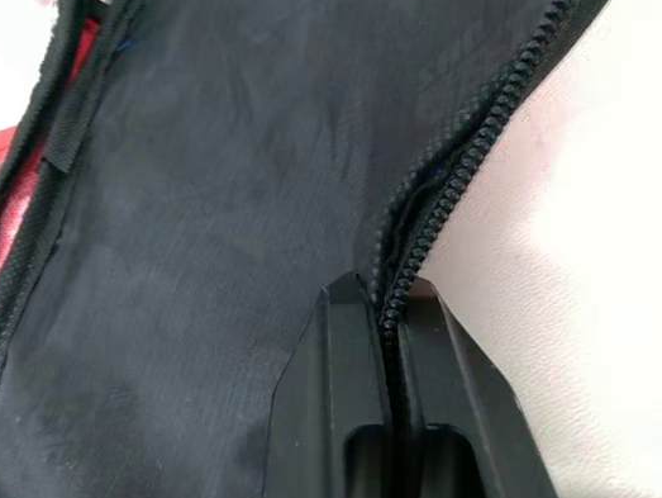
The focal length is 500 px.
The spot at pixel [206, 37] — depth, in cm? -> About 14.8 cm.
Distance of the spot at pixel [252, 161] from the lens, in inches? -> About 5.0 in.
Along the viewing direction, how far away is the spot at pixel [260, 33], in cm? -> About 13.7 cm.
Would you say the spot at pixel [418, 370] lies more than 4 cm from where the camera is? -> Yes.
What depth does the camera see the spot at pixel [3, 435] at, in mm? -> About 124 mm.
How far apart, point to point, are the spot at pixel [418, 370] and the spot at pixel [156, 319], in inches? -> About 3.1 in.
